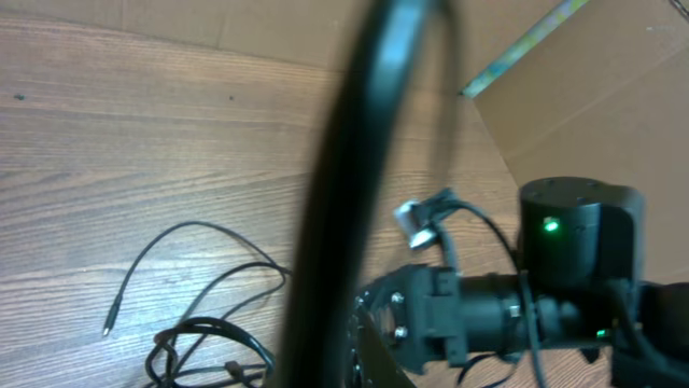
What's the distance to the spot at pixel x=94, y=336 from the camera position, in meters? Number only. 0.358
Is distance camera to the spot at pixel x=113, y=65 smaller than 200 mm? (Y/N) N
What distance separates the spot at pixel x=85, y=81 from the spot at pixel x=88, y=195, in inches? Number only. 7.0
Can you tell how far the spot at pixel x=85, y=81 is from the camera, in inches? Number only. 18.8
